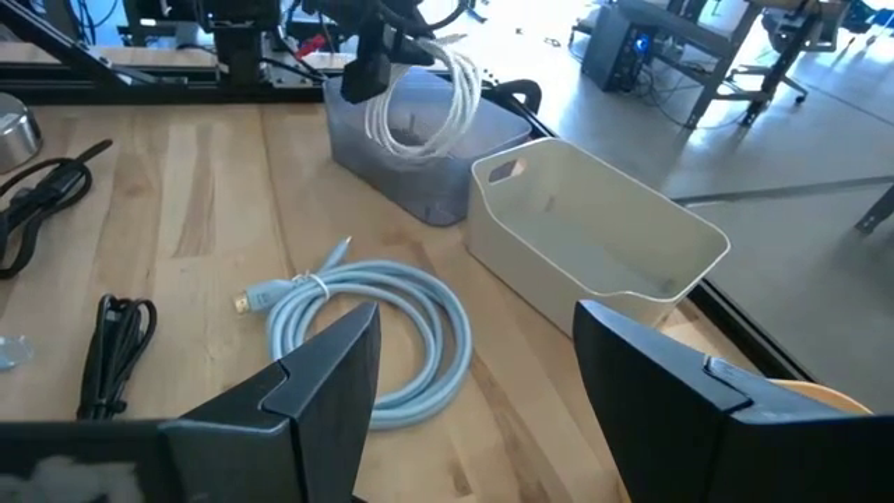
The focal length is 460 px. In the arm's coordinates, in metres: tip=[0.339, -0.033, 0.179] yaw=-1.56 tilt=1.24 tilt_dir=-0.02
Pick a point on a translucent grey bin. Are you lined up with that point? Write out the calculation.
Translucent grey bin: at (418, 176)
Where the gripper would land if lowered straight down: below the picture
Error right in the picture: about -0.022 m
Error up in the picture: about 0.302 m
Picture right, in the arm's axes = (cos(yaw), sin(yaw)) = (cos(-1.56), sin(-1.56)) = (0.011, -1.000)
Picture up, in the arm's axes = (-sin(yaw), cos(yaw)) = (1.000, 0.011)
Move = error right * picture right + error up * picture up = -0.022 * (0.011, -1.000) + 0.302 * (1.000, 0.011) = (0.302, 0.025) m
New position = tip + move = (0.339, -0.033) + (0.302, 0.025) = (0.641, -0.008) m
Length of the move = sqrt(0.302^2 + 0.025^2) = 0.303 m
Lined up (within 0.02 m)? 0.303 >= 0.02, so no
